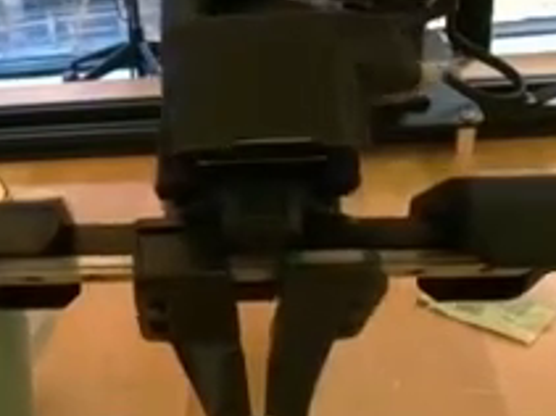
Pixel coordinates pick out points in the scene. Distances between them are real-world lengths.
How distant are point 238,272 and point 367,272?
0.124 feet

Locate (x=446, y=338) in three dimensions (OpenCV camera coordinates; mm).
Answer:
(81, 66, 443)

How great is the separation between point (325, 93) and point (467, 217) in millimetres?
61

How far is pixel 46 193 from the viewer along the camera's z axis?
0.601m

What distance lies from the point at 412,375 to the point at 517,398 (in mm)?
46

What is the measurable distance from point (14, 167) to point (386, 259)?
0.440 metres

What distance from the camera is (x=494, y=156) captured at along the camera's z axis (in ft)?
2.072

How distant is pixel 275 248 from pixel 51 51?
10.217 ft

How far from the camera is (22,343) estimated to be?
349 mm

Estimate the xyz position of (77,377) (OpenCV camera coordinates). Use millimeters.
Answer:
(-100, 85, 412)

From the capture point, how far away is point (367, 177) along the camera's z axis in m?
0.607

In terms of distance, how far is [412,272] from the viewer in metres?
0.276

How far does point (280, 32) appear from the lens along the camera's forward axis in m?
0.228

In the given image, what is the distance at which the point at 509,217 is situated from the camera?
259 mm

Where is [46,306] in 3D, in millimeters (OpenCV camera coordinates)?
(-81, 34, 289)

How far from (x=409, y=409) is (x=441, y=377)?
30mm

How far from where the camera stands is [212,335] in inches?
10.02

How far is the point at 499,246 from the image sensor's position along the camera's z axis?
259mm
